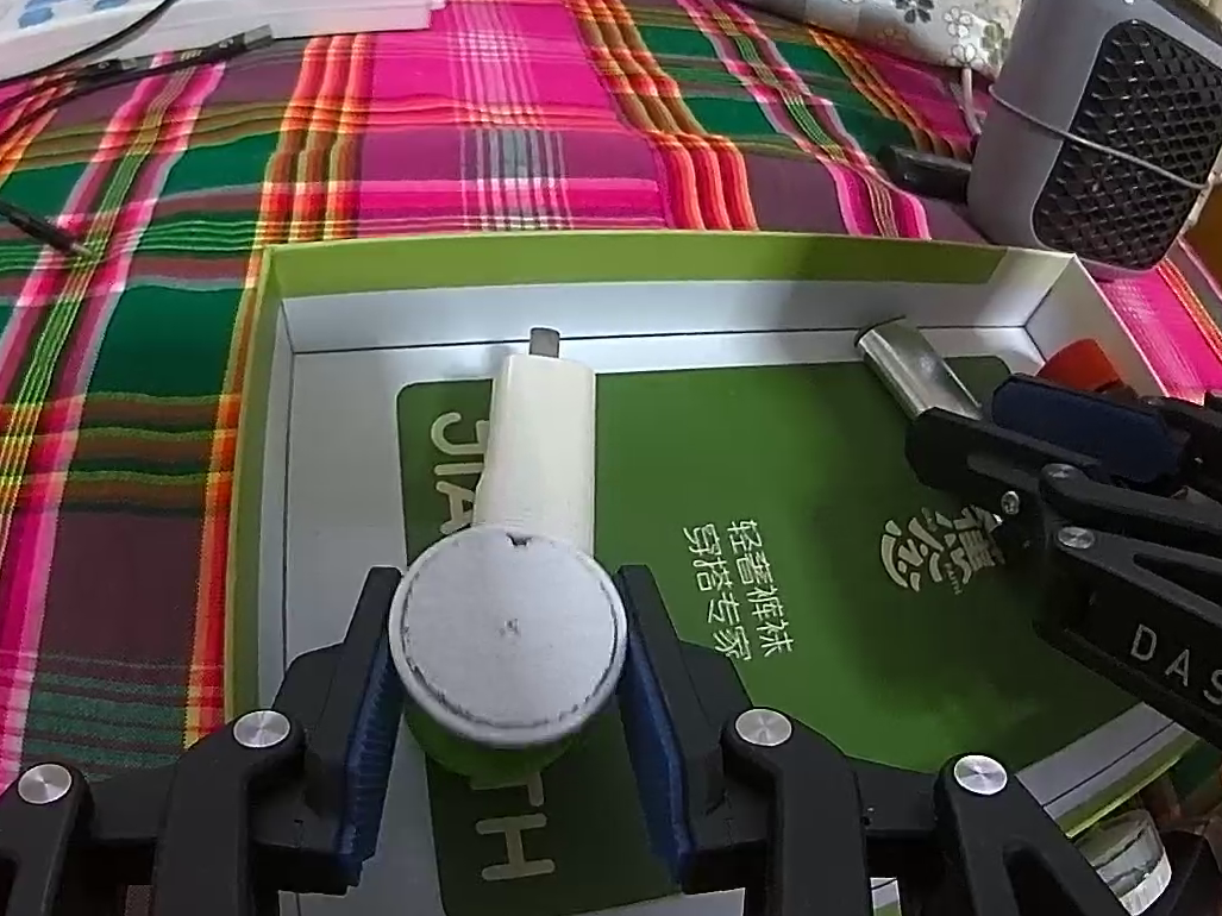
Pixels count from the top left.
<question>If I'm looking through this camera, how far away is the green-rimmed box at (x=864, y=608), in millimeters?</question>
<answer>143 millimeters</answer>
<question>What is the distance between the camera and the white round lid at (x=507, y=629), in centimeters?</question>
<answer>10 centimeters</answer>
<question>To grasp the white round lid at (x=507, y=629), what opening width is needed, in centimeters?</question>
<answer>3 centimeters</answer>
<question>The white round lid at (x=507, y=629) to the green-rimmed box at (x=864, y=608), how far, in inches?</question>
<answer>4 inches</answer>
